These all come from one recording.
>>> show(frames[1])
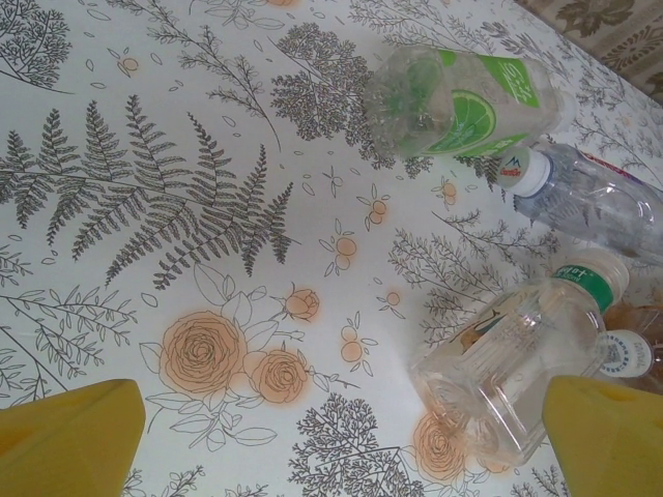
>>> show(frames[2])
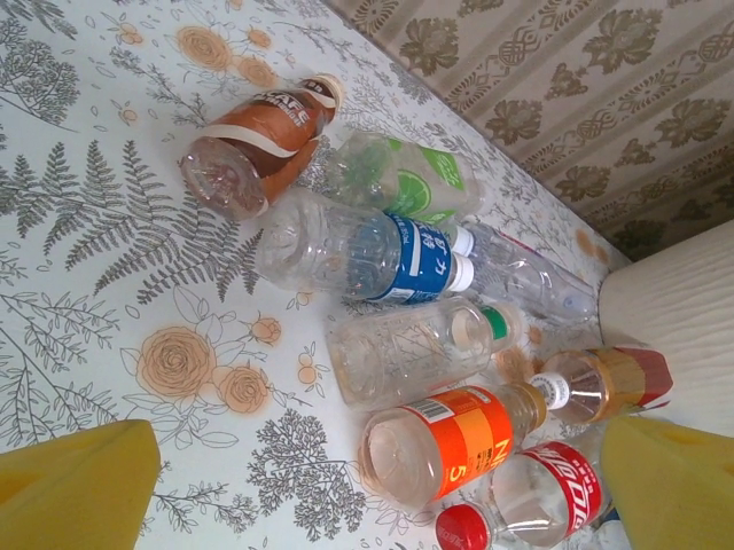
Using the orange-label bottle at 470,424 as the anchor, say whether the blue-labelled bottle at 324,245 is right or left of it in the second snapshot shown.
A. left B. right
A.
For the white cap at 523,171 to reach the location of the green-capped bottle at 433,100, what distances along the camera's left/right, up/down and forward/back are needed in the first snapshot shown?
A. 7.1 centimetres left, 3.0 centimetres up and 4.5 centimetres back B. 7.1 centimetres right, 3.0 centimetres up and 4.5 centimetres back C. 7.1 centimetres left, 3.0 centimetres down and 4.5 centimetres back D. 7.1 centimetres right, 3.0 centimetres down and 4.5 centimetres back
A.
